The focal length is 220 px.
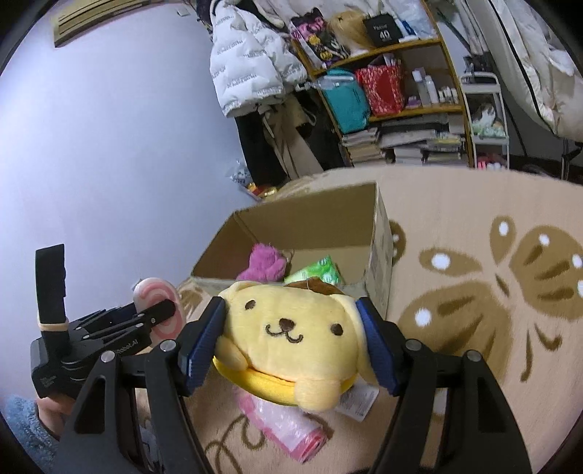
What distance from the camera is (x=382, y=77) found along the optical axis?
2.450ft

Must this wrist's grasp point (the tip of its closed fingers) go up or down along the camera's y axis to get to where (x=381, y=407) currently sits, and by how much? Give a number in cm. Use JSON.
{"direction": "down", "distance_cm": 12.7}

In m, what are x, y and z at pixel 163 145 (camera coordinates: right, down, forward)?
(-0.705, -0.536, 1.022)

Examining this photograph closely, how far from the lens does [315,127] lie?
1.165m

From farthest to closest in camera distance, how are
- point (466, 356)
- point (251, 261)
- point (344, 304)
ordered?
point (251, 261) → point (344, 304) → point (466, 356)

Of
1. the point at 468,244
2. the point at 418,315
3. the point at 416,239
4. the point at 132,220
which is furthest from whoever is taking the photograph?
the point at 132,220

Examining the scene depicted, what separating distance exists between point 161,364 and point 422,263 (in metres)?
0.300

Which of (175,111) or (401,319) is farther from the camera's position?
(175,111)

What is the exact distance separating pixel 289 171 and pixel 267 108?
39.2 cm

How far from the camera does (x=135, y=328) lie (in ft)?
0.455

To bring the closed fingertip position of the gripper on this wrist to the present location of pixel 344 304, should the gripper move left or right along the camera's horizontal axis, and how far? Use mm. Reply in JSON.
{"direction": "right", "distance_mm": 25}

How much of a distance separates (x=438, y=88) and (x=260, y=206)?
3.645ft

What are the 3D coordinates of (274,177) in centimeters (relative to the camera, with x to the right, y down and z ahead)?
(-9.4, -36.0, 123.0)

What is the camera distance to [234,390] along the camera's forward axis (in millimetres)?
246

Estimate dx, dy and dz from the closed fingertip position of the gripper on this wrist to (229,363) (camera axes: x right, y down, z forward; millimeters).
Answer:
(-28, 17, -42)

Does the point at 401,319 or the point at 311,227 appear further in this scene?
the point at 311,227

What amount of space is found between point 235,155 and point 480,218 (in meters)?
1.336

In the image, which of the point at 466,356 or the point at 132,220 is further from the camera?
the point at 132,220

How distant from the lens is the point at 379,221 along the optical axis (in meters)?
0.219

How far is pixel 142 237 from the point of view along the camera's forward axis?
40.57 inches

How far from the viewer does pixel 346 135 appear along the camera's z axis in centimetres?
105.0

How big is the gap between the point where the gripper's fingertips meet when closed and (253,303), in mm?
31

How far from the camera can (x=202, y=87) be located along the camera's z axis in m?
1.081

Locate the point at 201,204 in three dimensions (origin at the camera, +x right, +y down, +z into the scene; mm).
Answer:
(-527, -223, 1240)

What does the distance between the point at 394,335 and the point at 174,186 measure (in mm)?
1294

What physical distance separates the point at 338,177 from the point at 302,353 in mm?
560

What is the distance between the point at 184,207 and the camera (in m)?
1.173
